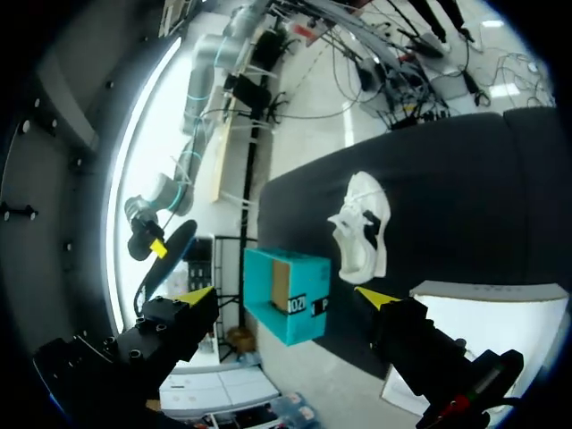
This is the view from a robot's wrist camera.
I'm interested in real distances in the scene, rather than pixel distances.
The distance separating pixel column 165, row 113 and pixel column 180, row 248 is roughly 357.2 cm.
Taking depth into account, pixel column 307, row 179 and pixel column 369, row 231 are 40.5 cm apart.
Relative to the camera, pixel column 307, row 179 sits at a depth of 75.6 cm.
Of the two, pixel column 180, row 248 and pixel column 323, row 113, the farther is pixel column 323, row 113.
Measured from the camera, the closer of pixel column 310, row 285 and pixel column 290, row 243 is pixel column 310, row 285.
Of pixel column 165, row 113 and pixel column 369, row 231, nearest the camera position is pixel column 369, row 231.
